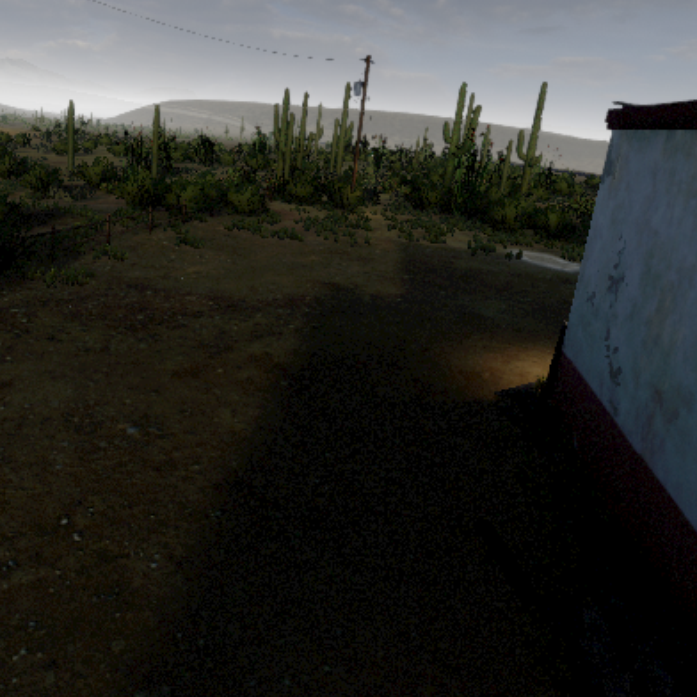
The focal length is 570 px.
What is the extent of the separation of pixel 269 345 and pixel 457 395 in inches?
123

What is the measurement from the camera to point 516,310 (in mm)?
14880

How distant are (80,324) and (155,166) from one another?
113 feet

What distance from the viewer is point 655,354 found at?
6.23m

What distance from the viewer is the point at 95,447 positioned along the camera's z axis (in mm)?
6306

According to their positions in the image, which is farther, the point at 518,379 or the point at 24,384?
the point at 518,379

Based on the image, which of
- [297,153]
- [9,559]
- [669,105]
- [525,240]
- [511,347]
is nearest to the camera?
[9,559]

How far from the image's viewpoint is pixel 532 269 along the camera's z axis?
69.5 ft

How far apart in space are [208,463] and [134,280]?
27.3ft

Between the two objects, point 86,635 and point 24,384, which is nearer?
point 86,635

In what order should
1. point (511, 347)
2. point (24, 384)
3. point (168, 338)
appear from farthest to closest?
point (511, 347) → point (168, 338) → point (24, 384)

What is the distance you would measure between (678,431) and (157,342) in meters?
7.24

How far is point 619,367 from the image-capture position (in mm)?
7036

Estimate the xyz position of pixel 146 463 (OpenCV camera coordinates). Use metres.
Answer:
(-2.24, 1.24, 6.24)

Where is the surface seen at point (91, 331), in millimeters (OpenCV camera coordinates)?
(-4593, -293, 9654)

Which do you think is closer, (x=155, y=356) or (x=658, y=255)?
(x=658, y=255)

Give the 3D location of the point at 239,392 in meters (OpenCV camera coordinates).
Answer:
(-1.59, 0.59, 8.11)

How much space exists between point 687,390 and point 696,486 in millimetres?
804

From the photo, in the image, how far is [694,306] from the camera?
5587 mm

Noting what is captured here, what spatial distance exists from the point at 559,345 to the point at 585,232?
20.2 metres

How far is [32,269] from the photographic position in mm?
12470

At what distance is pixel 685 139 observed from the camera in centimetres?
597

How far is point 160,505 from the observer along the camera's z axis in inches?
225
